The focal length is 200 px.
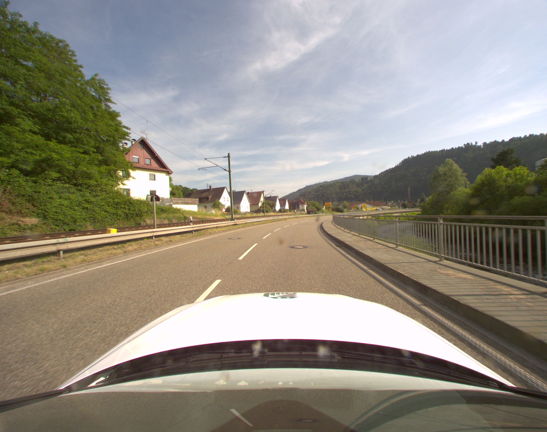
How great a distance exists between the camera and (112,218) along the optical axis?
16.3 meters

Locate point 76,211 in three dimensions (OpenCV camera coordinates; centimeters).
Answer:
(-1364, -20, 1387)

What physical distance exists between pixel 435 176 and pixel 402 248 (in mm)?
47901

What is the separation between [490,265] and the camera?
421 cm

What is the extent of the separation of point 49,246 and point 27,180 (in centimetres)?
1216

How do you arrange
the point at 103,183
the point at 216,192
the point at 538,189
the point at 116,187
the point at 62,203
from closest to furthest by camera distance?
the point at 62,203
the point at 103,183
the point at 116,187
the point at 538,189
the point at 216,192

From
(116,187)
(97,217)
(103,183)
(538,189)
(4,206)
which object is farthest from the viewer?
(538,189)

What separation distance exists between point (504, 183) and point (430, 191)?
668 inches

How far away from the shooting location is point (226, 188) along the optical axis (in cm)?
7191

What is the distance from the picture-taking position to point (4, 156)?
40.8 ft

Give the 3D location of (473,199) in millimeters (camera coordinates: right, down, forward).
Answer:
(29097, -2283, 30423)

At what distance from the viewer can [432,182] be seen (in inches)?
1773

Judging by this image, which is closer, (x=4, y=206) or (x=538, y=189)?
(x=4, y=206)

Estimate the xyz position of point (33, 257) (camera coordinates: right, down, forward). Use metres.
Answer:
(-6.44, 1.12, 5.41)

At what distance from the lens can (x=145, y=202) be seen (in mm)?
19825

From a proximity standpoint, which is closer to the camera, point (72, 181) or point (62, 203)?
point (62, 203)

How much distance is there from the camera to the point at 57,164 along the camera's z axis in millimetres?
14311

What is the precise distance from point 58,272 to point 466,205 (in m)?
42.4

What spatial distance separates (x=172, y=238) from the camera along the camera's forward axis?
1117 cm

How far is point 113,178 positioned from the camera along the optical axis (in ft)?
68.0

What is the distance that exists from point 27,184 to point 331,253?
60.1ft

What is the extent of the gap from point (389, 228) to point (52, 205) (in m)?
19.1
